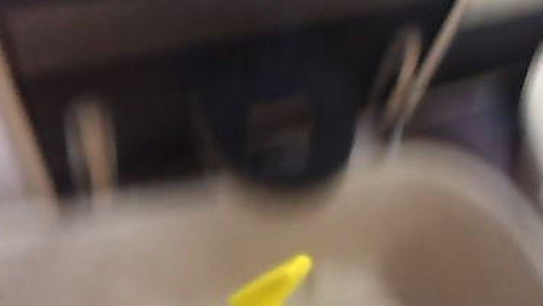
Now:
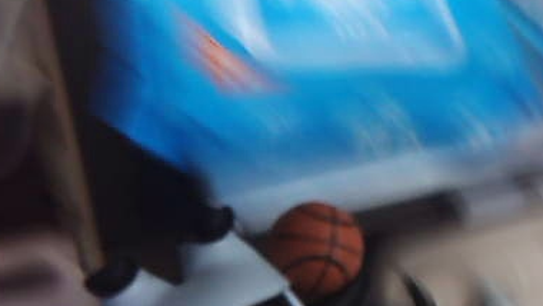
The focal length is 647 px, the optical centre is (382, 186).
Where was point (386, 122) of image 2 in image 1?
out of view
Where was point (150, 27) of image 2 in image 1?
out of view
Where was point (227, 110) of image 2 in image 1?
out of view
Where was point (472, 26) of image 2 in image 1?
out of view
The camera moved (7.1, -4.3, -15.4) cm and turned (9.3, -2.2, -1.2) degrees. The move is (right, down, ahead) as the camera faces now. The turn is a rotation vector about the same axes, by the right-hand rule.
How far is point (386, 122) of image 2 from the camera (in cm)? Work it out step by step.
Match in image 1: out of view, so can't triangulate
Depth by eye ~ 31.0 cm
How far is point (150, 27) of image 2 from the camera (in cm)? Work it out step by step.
Match in image 1: out of view, so can't triangulate
Depth by eye ~ 27.7 cm
